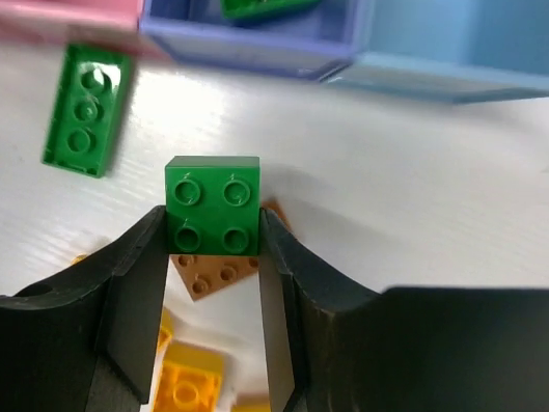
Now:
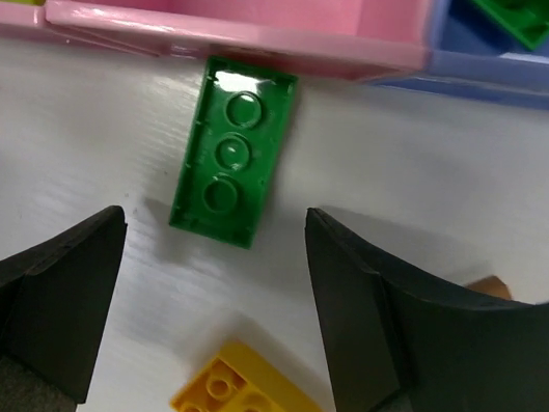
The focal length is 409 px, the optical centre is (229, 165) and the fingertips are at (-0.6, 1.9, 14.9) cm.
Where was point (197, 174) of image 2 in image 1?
[62, 126]
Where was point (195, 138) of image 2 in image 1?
[60, 100]
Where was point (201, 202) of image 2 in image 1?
[65, 146]
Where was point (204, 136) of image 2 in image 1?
[67, 99]
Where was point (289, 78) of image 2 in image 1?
[120, 59]
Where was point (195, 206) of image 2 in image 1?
[61, 149]
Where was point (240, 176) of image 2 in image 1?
[92, 127]
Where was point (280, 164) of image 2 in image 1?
[121, 120]
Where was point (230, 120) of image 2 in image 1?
[85, 88]
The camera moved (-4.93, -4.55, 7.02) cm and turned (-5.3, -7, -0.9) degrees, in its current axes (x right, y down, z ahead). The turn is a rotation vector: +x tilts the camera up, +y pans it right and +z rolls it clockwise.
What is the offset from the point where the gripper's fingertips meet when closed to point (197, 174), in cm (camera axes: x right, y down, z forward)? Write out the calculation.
Match in image 1: (62, 126)
Lens distortion: small
Corrected for the turn = (62, 126) rotated by (5.3, 7, 0.9) degrees = (117, 88)
Shift in y = 88 - 174 = -86 px
Pixels from centre = 88 - 165 = -77 px
Depth = (focal length * move down - pixels from centre * move ahead) / shift = (409 * (-4.55) - (-77) * 7.02) / (-86) = (-1860.95 - (-540.54)) / (-86) = -1320.41 / (-86) = 15.4 cm
Right of the camera = (x - centre x) * depth / focal length = (197 - 229) * 15.4 / 409 = -1.2 cm
Down from the camera = (y - centre y) * depth / focal length = (174 - 165) * 15.4 / 409 = 0.3 cm
Offset = (right, down, depth) - fingertips = (-1.2, 0.3, 15.4) - (-0.6, 1.9, 14.9) = (-0.6, -1.6, 0.5) cm
Between the fingers? maybe
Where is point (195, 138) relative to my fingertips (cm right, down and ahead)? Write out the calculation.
Match in image 1: (60, 100)
Lens distortion: small
Corrected for the turn = (60, 100) rotated by (5.3, 7, 0.9) degrees = (115, 62)
Shift in x = 115 - 195 = -80 px
Pixels from centre = 115 - 229 = -114 px
Depth = (focal length * move right - pixels from centre * move ahead) / shift = (409 * (-4.93) - (-114) * 7.02) / (-80) = (-2016.37 - (-800.28)) / (-80) = -1216.09 / (-80) = 15.2 cm
Right of the camera = (x - centre x) * depth / focal length = (195 - 229) * 15.2 / 409 = -1.3 cm
Down from the camera = (y - centre y) * depth / focal length = (138 - 165) * 15.2 / 409 = -1.0 cm
Offset = (right, down, depth) - fingertips = (-1.3, -1.0, 15.2) - (-0.6, 1.9, 14.9) = (-0.7, -2.9, 0.3) cm
Between the fingers? no
